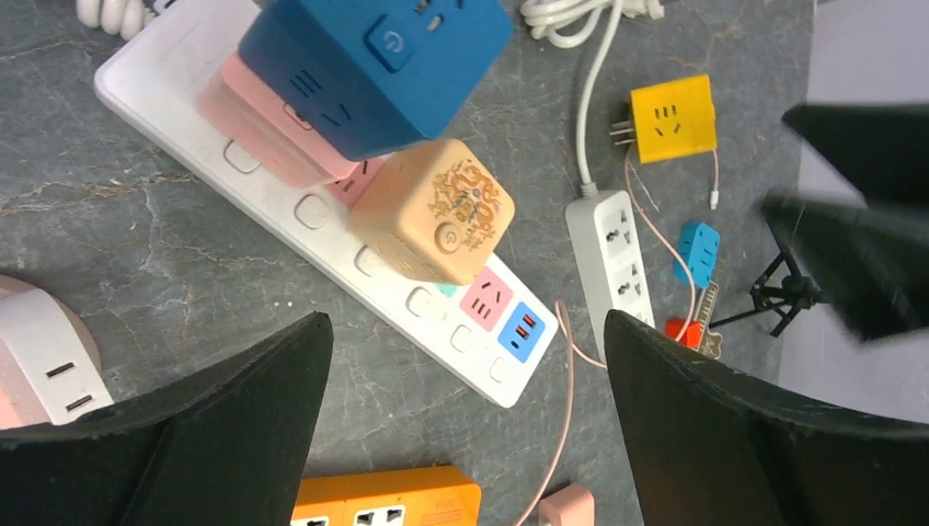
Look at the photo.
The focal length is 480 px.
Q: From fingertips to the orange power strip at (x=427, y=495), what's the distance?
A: It's 20.3 centimeters.
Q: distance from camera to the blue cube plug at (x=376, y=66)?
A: Estimated at 13.7 centimeters.
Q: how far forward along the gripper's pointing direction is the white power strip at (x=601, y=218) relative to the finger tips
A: About 18.9 centimeters along the axis.
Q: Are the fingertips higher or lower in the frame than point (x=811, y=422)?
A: The fingertips are higher in the frame.
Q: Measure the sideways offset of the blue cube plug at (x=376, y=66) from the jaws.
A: About 2.5 centimeters left, I think.
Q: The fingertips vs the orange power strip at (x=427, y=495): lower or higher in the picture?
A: In the picture, the fingertips appear higher than the orange power strip at (x=427, y=495).
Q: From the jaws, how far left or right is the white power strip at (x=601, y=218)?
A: 10.7 centimeters right to line up with the white power strip at (x=601, y=218).
